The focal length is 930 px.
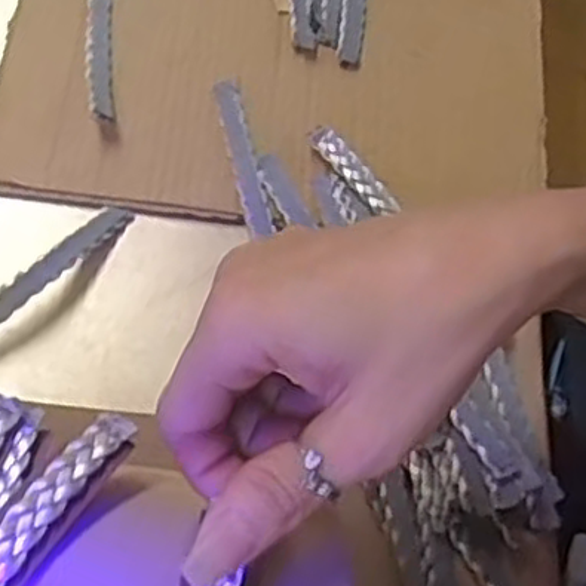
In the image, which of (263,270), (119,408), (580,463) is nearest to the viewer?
(263,270)

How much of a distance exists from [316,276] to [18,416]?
0.374 feet

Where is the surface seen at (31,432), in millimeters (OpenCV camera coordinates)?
(-85, 44, 305)

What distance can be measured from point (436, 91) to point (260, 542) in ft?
1.003

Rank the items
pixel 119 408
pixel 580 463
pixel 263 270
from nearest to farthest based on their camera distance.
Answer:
pixel 263 270 < pixel 119 408 < pixel 580 463

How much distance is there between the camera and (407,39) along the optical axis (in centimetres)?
50.2

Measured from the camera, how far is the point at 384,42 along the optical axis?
0.497 m

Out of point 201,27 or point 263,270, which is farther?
point 201,27

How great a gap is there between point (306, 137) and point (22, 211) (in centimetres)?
14.3

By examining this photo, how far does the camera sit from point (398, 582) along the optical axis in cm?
39.3

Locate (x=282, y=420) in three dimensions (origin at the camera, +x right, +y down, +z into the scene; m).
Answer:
(-0.003, 0.039, 0.296)

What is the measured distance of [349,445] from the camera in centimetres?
25.6

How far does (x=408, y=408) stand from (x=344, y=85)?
26.6 cm

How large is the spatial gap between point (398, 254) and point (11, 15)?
0.313 metres

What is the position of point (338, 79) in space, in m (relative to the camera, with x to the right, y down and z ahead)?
(0.025, -0.114, 0.483)

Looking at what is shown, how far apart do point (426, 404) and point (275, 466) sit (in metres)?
0.044

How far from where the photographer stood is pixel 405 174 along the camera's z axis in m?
0.465

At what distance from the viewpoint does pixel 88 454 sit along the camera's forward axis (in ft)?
0.996

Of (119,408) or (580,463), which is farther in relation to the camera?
(580,463)

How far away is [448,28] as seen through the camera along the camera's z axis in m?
0.512

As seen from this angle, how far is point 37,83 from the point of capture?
46.0 centimetres

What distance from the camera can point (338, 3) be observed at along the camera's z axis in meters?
0.497
